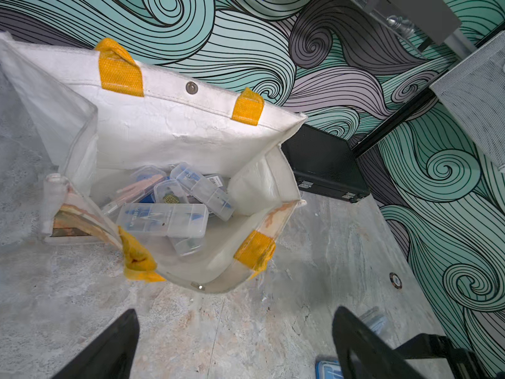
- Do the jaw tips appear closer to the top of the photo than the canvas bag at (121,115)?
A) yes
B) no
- B
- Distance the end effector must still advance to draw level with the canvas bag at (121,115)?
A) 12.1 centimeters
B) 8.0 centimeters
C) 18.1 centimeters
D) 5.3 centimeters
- C
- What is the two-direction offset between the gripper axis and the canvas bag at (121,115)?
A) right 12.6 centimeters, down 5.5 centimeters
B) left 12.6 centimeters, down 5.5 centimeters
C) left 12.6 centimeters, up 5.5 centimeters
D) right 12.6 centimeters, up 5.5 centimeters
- C
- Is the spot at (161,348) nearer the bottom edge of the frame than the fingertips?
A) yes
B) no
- A
